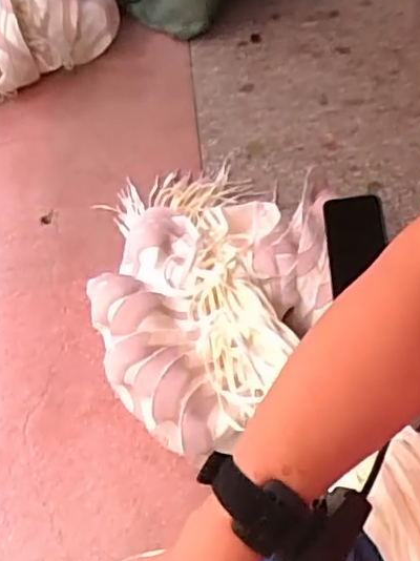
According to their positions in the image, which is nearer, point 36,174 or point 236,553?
point 236,553

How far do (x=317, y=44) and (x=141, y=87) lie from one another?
37.8 centimetres

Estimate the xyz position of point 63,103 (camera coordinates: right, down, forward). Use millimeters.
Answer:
(-289, -346, 1242)

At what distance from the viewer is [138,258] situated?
0.908 metres

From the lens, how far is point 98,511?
827mm

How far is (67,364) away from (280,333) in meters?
0.369

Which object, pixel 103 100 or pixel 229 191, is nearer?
pixel 229 191

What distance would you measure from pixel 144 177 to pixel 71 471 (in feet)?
1.828

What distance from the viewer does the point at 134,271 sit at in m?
0.912

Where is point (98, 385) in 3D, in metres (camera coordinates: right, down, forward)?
(-0.172, 0.161, 0.936)

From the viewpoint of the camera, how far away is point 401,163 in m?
1.159

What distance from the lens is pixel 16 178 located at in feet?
3.785

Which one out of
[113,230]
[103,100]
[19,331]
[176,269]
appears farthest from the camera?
[103,100]

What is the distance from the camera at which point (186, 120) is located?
4.009 ft

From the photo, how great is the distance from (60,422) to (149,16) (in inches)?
36.02

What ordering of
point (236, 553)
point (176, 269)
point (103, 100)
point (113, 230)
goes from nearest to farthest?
point (236, 553)
point (176, 269)
point (113, 230)
point (103, 100)

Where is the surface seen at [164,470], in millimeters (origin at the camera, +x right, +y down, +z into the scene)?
(-65, 268, 854)

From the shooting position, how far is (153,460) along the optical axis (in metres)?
0.859

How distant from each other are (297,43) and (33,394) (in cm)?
91.2

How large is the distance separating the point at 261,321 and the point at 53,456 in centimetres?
37.1

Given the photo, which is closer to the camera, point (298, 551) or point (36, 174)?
point (298, 551)

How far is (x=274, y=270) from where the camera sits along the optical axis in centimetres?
85.7

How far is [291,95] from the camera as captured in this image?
1261mm
